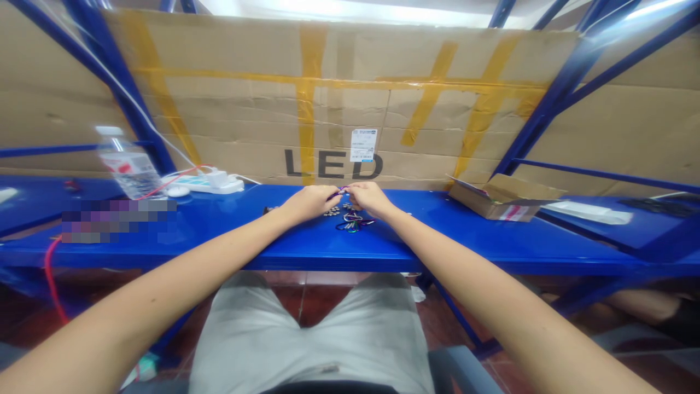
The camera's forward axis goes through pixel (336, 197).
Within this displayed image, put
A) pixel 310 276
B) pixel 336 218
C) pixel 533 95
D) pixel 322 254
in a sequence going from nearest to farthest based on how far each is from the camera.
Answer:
1. pixel 322 254
2. pixel 336 218
3. pixel 533 95
4. pixel 310 276

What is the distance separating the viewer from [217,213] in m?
0.55

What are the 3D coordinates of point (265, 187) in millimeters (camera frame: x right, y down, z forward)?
(-256, -49, 622)

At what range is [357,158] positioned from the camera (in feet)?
1.88

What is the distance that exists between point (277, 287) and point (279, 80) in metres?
1.25

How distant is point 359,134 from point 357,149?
57 mm

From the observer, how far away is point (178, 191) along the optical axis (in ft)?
1.59

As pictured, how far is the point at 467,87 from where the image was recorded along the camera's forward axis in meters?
0.45

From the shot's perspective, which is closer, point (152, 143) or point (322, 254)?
point (322, 254)

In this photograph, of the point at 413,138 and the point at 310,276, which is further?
the point at 310,276

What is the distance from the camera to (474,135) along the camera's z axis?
0.53m

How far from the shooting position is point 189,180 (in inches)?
21.54

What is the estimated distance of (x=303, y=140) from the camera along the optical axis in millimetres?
540

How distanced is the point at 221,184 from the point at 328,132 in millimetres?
375

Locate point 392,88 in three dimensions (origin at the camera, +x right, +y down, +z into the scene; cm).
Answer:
(15.0, -38.0, 45.4)

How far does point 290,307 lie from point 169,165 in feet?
3.33

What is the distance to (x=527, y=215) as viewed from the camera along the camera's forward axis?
43.2cm

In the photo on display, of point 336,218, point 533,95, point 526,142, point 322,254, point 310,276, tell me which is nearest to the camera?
point 322,254

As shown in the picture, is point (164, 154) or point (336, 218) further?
point (164, 154)

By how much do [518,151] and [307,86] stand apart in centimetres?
68.8

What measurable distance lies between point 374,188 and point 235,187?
43.8cm

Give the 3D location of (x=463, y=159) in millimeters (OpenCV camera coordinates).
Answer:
(430, -169, 580)

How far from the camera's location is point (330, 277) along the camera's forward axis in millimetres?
1108
